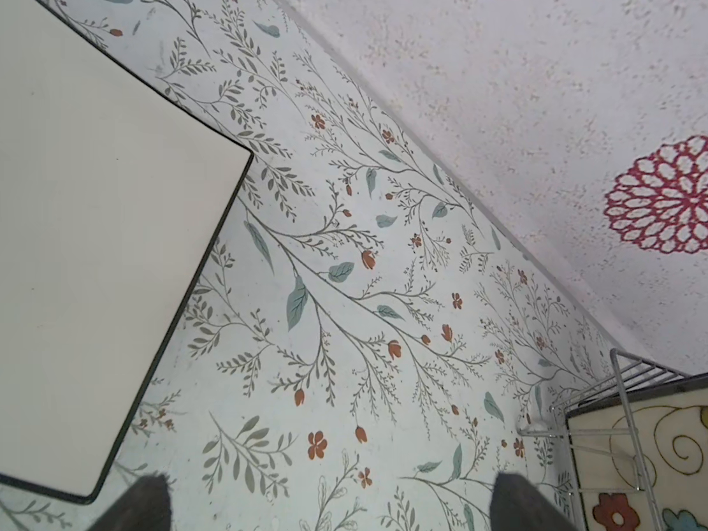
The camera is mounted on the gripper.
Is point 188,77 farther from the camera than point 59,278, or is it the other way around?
point 188,77

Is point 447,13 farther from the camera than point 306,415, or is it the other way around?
point 447,13

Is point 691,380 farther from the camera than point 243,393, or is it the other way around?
point 691,380

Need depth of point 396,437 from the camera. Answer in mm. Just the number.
334

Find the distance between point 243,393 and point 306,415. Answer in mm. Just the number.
48

